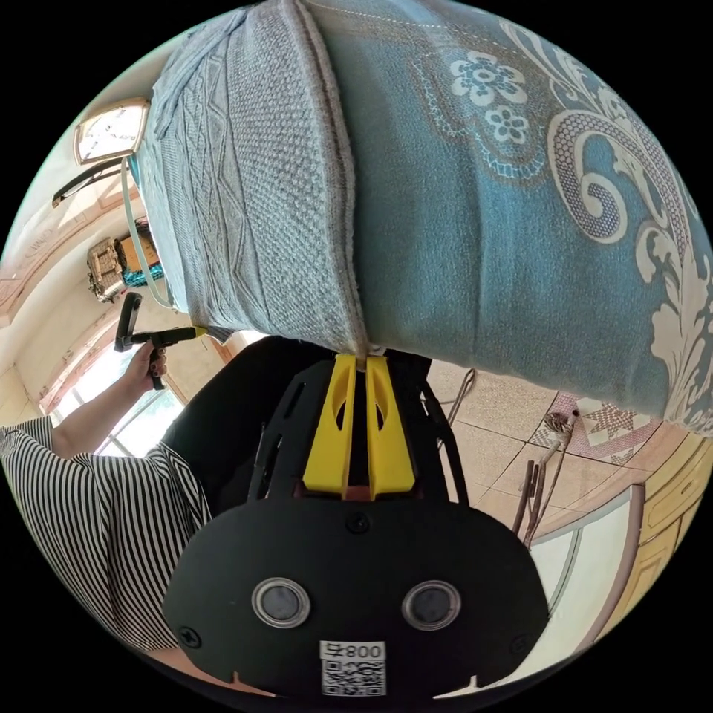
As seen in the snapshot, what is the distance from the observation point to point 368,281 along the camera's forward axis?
0.499 feet

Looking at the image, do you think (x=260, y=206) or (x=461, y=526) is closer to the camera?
(x=461, y=526)

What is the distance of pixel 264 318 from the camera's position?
0.261 meters

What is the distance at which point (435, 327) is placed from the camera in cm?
14.1

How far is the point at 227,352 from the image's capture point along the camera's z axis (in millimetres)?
3552

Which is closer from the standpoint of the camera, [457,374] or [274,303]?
[274,303]

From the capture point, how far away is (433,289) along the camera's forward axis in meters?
0.127

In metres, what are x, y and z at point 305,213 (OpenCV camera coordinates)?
(-0.041, -0.113, 0.132)

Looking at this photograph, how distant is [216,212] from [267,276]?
0.162 m

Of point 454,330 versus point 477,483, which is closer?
point 454,330

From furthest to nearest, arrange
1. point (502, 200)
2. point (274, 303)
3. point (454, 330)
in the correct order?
point (274, 303) > point (454, 330) > point (502, 200)

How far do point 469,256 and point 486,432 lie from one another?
1.244m

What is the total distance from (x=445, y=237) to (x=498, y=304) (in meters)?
0.051

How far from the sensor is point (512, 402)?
83.5 centimetres

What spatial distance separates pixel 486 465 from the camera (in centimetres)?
118.8

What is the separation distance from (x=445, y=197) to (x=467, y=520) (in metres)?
0.148

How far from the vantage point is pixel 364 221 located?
0.127 m

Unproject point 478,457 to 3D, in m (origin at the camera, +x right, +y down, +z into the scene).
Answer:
(0.813, 0.641, 1.188)

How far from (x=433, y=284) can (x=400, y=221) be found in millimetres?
46

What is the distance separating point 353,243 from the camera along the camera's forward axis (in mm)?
140

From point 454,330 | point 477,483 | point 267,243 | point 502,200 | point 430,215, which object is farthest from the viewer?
point 477,483

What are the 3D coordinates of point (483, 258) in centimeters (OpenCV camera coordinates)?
(7.1, -6.0, 9.8)

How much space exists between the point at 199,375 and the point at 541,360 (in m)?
4.545
